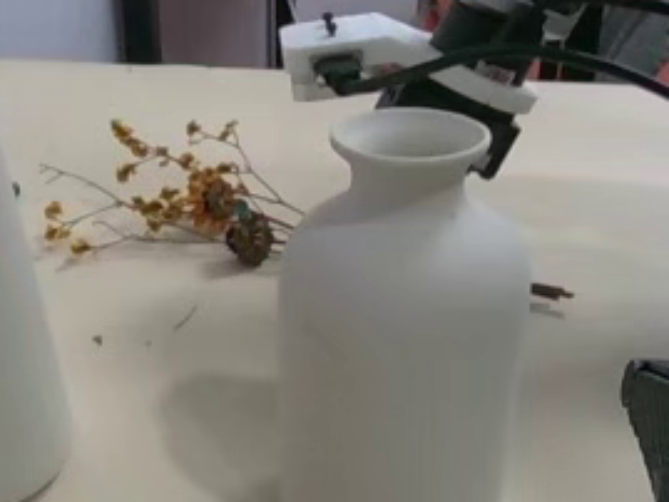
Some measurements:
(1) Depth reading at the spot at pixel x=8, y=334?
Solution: The camera is 29.6 centimetres from the spot at pixel x=8, y=334.
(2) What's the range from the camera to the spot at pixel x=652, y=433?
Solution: It's roughly 10.3 centimetres from the lens.
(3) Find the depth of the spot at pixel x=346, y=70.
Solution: Somewhere near 41.3 centimetres.
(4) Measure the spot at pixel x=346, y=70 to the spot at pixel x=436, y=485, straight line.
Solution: My estimate is 19.4 centimetres.
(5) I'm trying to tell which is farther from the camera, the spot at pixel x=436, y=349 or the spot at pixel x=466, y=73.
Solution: the spot at pixel x=466, y=73
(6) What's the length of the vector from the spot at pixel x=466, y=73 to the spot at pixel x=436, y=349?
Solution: It's about 18.3 centimetres.
